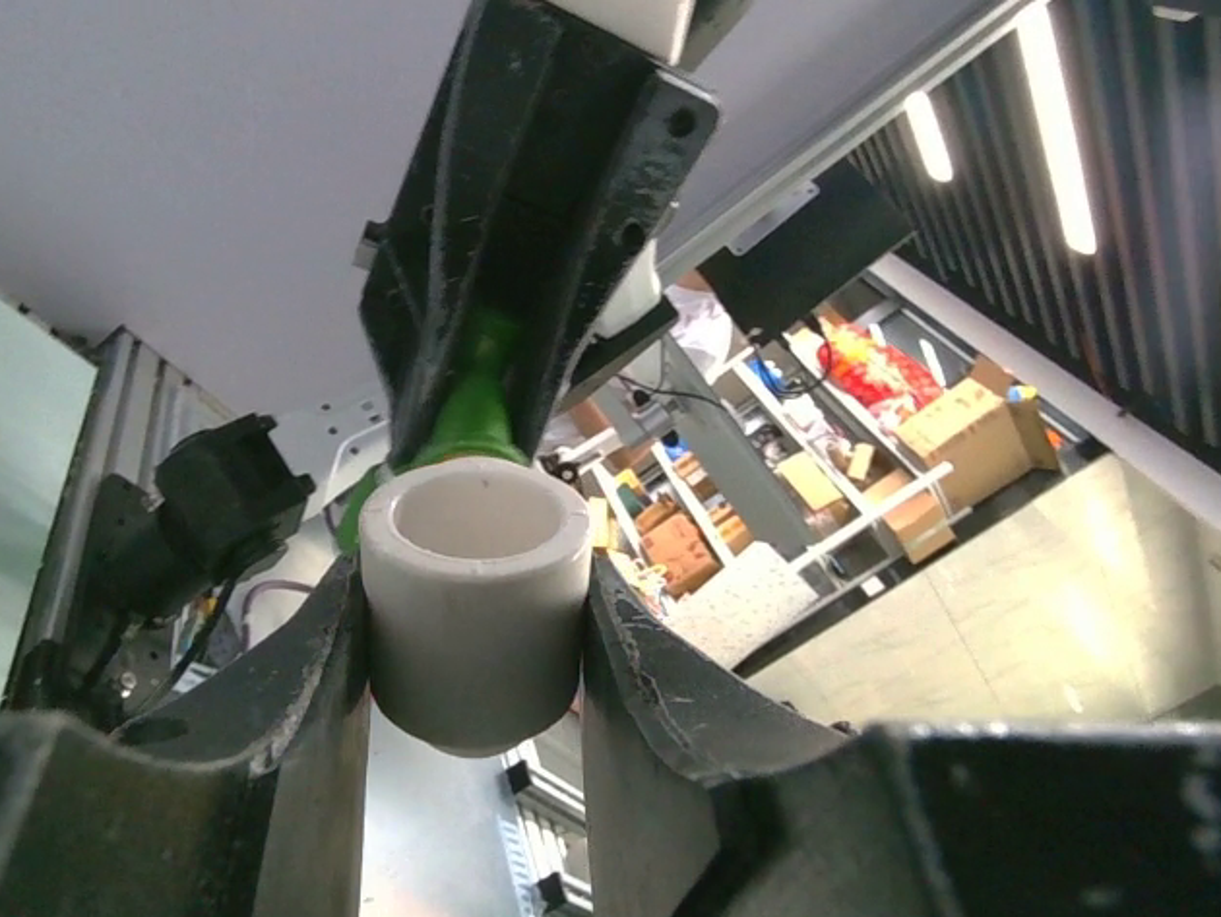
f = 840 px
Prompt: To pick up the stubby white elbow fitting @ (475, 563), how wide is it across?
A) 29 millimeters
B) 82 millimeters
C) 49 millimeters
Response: A) 29 millimeters

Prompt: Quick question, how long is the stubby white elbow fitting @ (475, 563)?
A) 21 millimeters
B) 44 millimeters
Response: B) 44 millimeters

